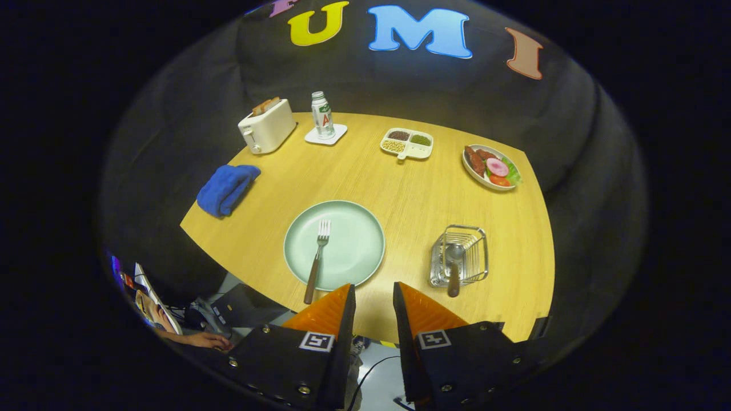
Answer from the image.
Where along the depth axis is the surface at [505, 285], counting from the camera? Measure in mm. Roughly is fine. Write numbers in words.
Two hundred ninety millimetres
What's the depth of the fork @ [317, 257] in this frame? Measure in mm. Roughly is fine. Write numbers in words.
Three hundred thirty-five millimetres
Distance of the pale green plate @ [357, 257] relative to the fork @ [317, 257]? Measure in mm. Roughly is fine. Write numbers in words.
Seventy-seven millimetres
Camera-to-white toaster @ [266, 127] range? Measure in mm. Roughly is fine. Write numbers in words.
Four hundred eighty-nine millimetres
How much depth separates the table @ [411, 188] from the coaster @ [340, 132]? Measure in mm. Roughly is fine. Write numbers in words.
One hundred forty-four millimetres
Estimate the camera's range to the folded blue cloth @ [227, 188]. Measure in mm. Roughly is fine. Write numbers in words.
Four hundred three millimetres
